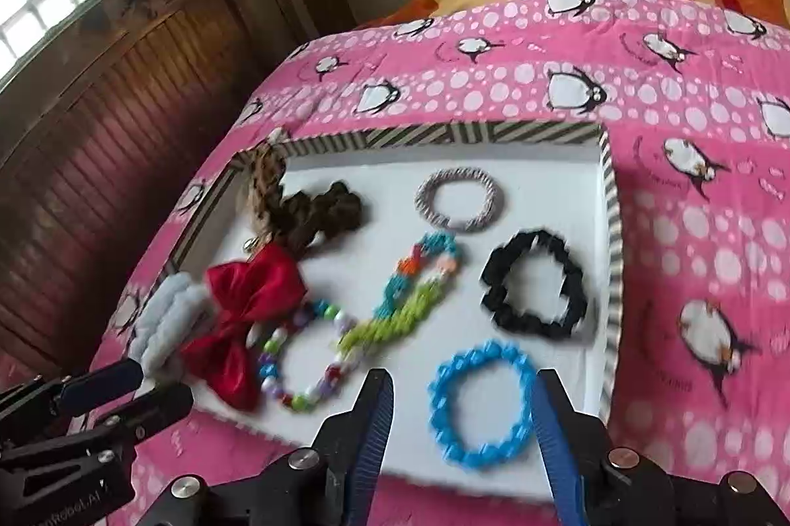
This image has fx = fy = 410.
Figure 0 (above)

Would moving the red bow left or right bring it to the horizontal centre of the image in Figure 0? Right.
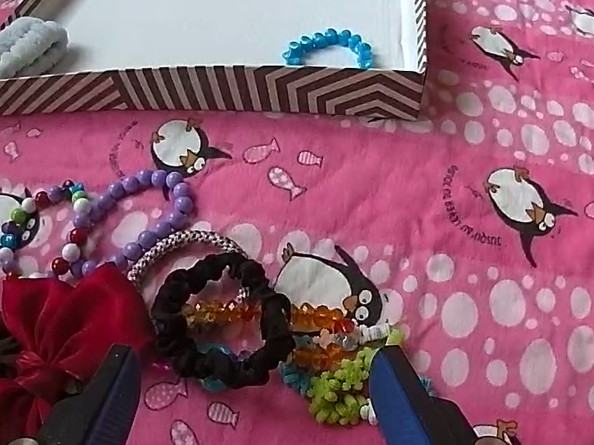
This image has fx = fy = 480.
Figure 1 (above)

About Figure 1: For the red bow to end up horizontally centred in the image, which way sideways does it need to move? Right.
